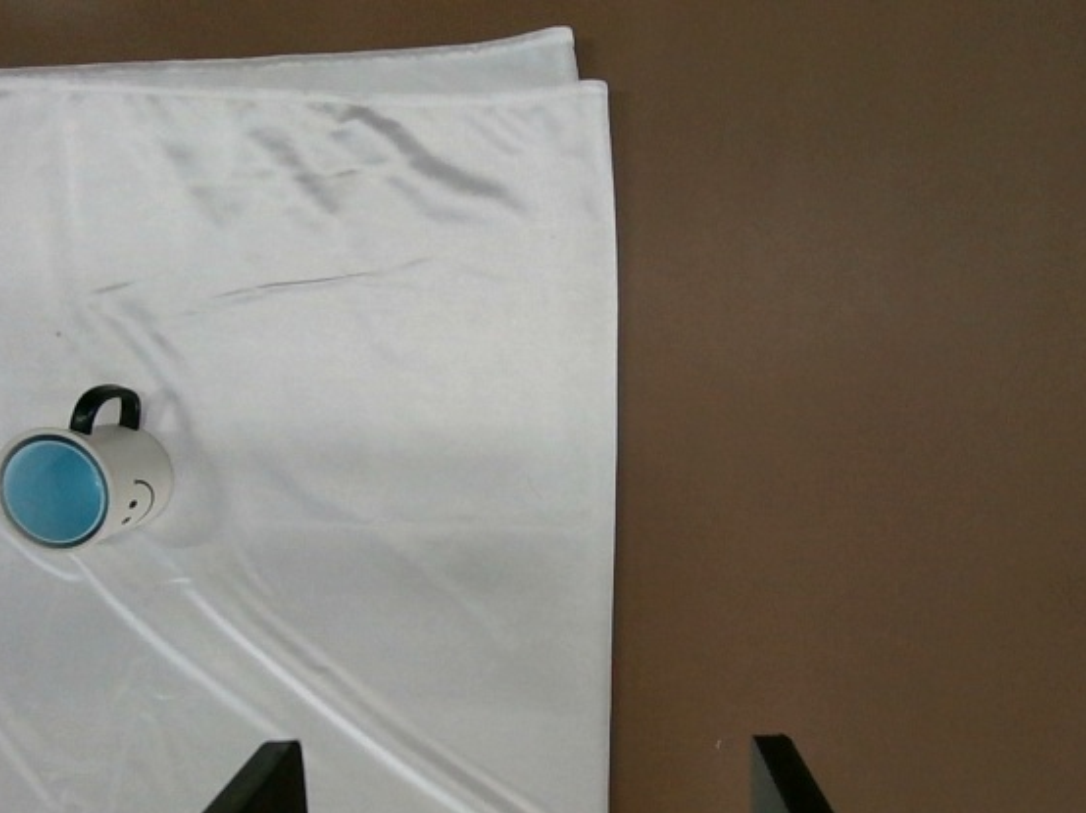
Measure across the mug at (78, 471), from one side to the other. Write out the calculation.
Real span ≈ 8.4 cm
Edge pixels: (58, 430), (110, 535)
Span in pixels = √((110 − 58)² + (535 − 430)²) = 117 px
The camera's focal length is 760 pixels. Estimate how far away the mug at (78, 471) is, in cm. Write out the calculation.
Distance from the camera = focal length × real span ÷ span in pixels = 760 × 8.4 ÷ 117 = 54.6 cm
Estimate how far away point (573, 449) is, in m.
0.611
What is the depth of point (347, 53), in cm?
57.1
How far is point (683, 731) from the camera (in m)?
0.646
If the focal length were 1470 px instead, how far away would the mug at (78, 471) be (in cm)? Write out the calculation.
Distance from the camera = focal length × real span ÷ span in pixels = 1470 × 8.4 ÷ 117 = 105.5 cm
